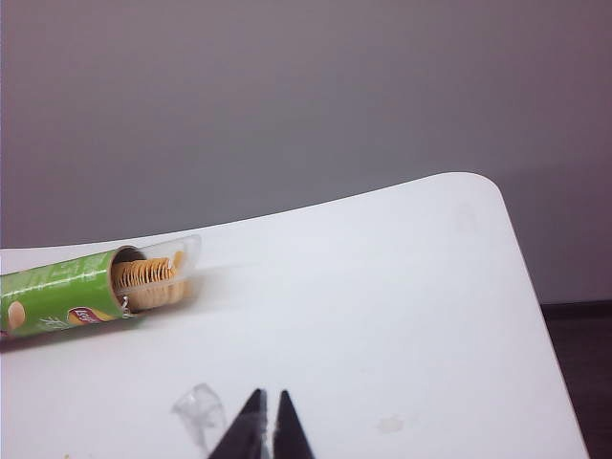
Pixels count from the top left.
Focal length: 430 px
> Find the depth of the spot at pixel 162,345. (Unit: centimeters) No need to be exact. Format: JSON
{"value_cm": 40}
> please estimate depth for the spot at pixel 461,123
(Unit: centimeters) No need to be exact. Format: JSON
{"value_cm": 72}
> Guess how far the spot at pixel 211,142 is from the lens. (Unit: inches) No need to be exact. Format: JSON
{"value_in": 32}
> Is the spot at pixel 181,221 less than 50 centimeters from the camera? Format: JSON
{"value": false}
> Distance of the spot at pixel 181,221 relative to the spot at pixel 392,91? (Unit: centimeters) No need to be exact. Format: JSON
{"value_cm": 54}
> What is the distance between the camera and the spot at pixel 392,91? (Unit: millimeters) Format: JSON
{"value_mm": 693}
